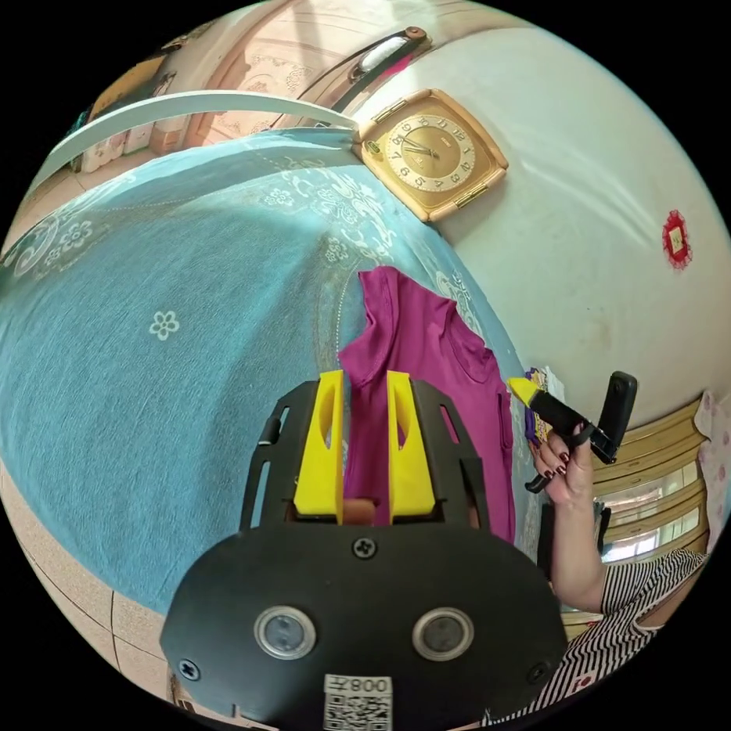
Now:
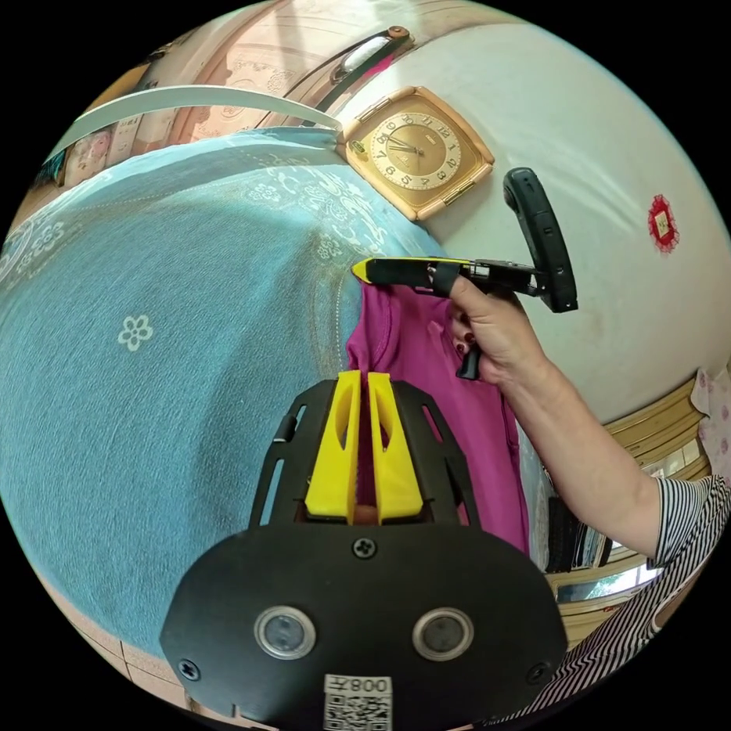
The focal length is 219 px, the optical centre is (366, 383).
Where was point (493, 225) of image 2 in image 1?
[505, 229]
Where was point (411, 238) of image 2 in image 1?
[421, 240]
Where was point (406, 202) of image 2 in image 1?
[419, 203]
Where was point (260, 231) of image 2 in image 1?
[273, 236]
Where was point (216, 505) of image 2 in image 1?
[223, 468]
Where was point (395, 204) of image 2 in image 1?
[408, 205]
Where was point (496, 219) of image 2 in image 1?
[508, 223]
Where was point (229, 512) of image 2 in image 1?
[232, 475]
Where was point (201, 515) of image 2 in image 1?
[210, 474]
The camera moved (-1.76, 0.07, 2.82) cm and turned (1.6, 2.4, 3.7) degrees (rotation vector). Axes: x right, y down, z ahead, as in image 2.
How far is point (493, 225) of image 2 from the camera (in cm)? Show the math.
Same point in image 1: (505, 229)
Lens distortion: too large to triangulate
Depth ~ 60.8 cm
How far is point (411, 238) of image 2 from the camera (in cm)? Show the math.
Same point in image 1: (421, 240)
Lens distortion: too large to triangulate
Depth ~ 50.5 cm
